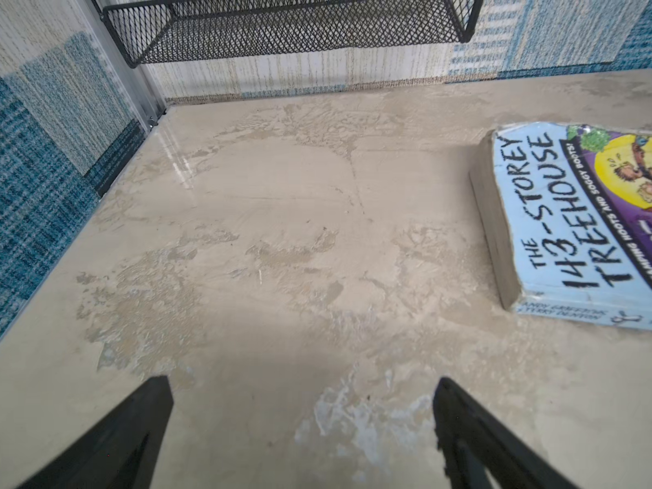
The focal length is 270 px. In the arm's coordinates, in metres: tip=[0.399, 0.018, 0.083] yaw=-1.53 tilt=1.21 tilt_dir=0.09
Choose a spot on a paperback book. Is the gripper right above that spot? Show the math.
Paperback book: pixel (601, 220)
Going straight down, the gripper lands at: (312, 431)
Error right in the image ~ 0.184 m
Error up in the image ~ 0.092 m
Image right, in the arm's axes = (cos(yaw), sin(yaw)) = (cos(-1.53), sin(-1.53)) = (0.041, -0.999)
Image up, in the arm's axes = (-sin(yaw), cos(yaw)) = (0.999, 0.041)
Move = error right * image right + error up * image up = 0.184 * (0.041, -0.999) + 0.092 * (0.999, 0.041) = (0.099, -0.180) m
Goal = tip + move = (0.399, 0.018) + (0.099, -0.180) = (0.498, -0.162) m
Distance to move = sqrt(0.099**2 + (-0.180)**2) = 0.205 m
Lined up (within 0.02 m)? 0.205 >= 0.02, so no
